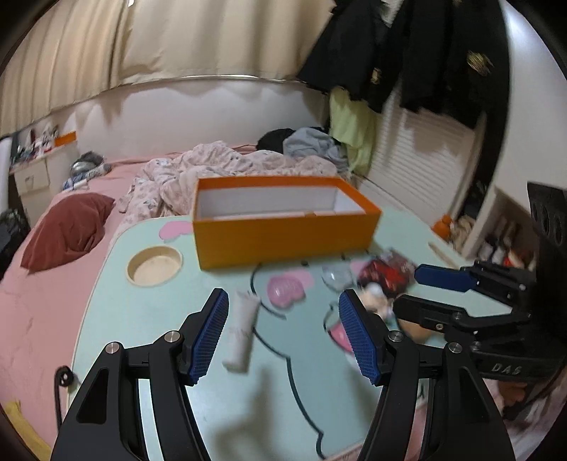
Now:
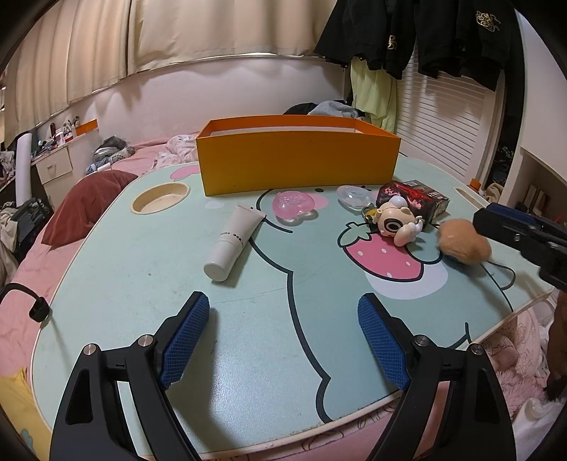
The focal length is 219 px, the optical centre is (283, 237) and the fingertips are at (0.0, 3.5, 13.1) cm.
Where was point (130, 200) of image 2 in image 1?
[123, 264]
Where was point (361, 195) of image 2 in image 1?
[343, 275]
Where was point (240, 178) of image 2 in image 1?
[234, 256]
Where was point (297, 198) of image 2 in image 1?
[289, 285]
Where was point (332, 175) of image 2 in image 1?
[317, 249]
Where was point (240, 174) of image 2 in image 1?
[234, 253]
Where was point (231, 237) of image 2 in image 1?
[240, 333]
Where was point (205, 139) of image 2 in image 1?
[203, 223]
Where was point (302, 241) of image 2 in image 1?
[295, 326]
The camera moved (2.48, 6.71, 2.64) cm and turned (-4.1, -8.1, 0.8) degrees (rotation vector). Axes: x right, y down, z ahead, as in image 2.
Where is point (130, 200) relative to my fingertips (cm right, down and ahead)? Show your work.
Match in image 1: (123, 264)
Lens distortion: too large to triangulate
Depth ≈ 23.4 cm
Right of the camera ≈ -20.1 cm
Down from the camera ≈ -5.0 cm
From the fingertips = (right, down, depth) − fingertips = (-20.1, -5.0, 23.4) − (0.0, 3.5, 13.1) = (-20.1, -8.5, 10.3) cm
If I closed now, would that point be between the fingertips? no
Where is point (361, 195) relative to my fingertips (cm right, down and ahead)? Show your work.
Match in image 1: (343, 275)
Lens distortion: small
Corrected for the turn = (343, 275) rotated by (4.1, 8.1, -0.8) degrees = (378, 259)
Disparity in y = 259 − 195 = 64 px
Pixels from centre = 259 − 237 = 22 px
Depth = (focal length × move down − pixels from centre × move ahead) / disparity = (219 × 6.71 − 22 × 2.64) / 64 = (1469.49 − 58.08) / 64 = 1411.41 / 64 = 22.1 cm
Right of the camera ≈ 8.4 cm
Down from the camera ≈ -4.5 cm
From the fingertips = (right, down, depth) − fingertips = (8.4, -4.5, 22.1) − (0.0, 3.5, 13.1) = (8.4, -8.0, 9.0) cm
If I closed now, would that point be between the fingertips? no
